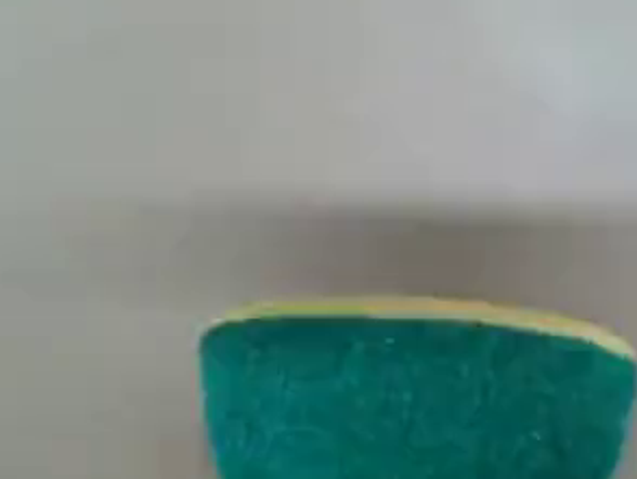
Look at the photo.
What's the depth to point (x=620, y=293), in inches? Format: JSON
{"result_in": 10.5}
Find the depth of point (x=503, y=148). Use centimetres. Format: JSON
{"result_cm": 27.0}
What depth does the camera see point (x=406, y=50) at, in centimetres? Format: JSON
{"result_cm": 27.3}
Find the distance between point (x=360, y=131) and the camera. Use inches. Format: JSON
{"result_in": 11.0}
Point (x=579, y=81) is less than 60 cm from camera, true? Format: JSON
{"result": true}
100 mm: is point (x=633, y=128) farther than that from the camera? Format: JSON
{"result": true}
